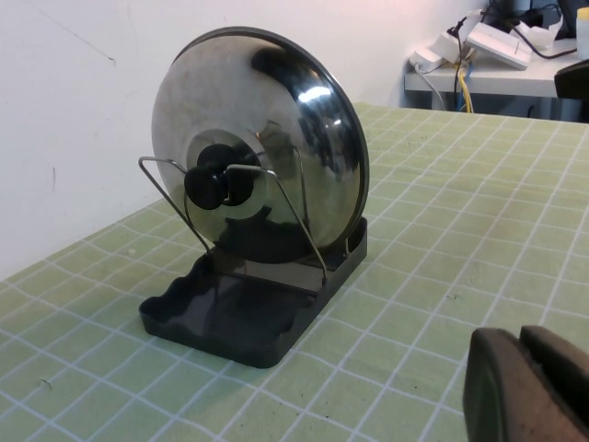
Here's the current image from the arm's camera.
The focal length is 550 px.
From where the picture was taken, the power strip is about 123.0 centimeters away.
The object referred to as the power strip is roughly 14.6 centimeters long.
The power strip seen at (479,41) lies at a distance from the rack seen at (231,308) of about 98.4 centimeters.
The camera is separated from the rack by 51.3 centimeters.
